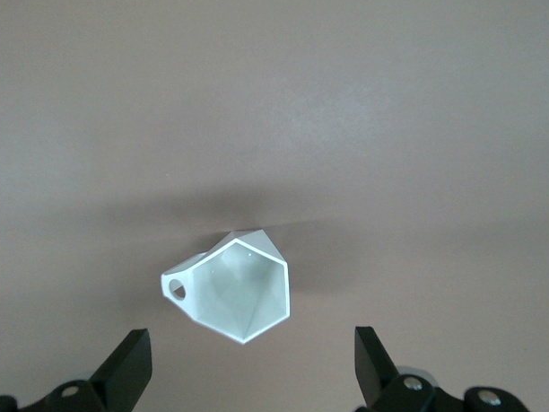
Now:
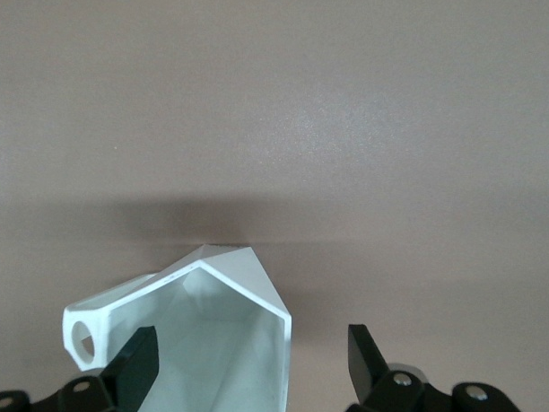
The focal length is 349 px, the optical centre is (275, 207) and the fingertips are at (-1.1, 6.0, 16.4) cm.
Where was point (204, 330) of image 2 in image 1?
[239, 283]
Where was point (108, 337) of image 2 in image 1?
[193, 285]
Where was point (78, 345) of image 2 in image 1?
[173, 292]
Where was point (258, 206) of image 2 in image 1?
[268, 196]
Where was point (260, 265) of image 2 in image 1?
[270, 241]
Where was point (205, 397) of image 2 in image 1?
[247, 315]
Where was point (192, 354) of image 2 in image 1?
[235, 295]
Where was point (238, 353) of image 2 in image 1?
[263, 293]
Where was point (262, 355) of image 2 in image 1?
[276, 295]
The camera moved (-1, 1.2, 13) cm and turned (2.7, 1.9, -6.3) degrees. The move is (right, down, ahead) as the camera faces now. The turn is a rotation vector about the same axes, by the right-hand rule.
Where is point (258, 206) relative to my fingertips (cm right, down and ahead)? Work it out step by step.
Same point in image 1: (268, 196)
Lens distortion: small
With the camera's turn undone = (268, 196) rotated by (-2.7, -1.9, 6.3) degrees = (257, 211)
Disparity in y = 211 − 206 = 5 px, too small to triangulate
Estimated depth ≈ 23.9 cm
Right of the camera = (x − centre x) × depth / focal length = (258 − 275) × 23.9 / 349 = -1.2 cm
Down from the camera = (y − centre y) × depth / focal length = (206 − 207) × 23.9 / 349 = -0.1 cm
From the fingertips = (right, down, depth) − fingertips = (-1.2, -0.1, 23.9) − (-1.1, 6.0, 16.4) = (-0.1, -6.1, 7.5) cm
Would the fingertips close on that exact spot? no
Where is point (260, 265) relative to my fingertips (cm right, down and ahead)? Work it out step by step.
Same point in image 1: (270, 241)
Lens distortion: small
With the camera's turn undone = (270, 241) rotated by (-2.7, -1.9, 6.3) degrees = (254, 256)
Disparity in y = 256 − 265 = -9 px, too small to triangulate
Estimated depth ≈ 22.0 cm
Right of the camera = (x − centre x) × depth / focal length = (260 − 275) × 22.0 / 349 = -0.9 cm
Down from the camera = (y − centre y) × depth / focal length = (265 − 207) × 22.0 / 349 = 3.7 cm
From the fingertips = (right, down, depth) − fingertips = (-0.9, 3.7, 22.0) − (-1.1, 6.0, 16.4) = (0.2, -2.3, 5.6) cm
Would the fingertips close on that exact spot? no
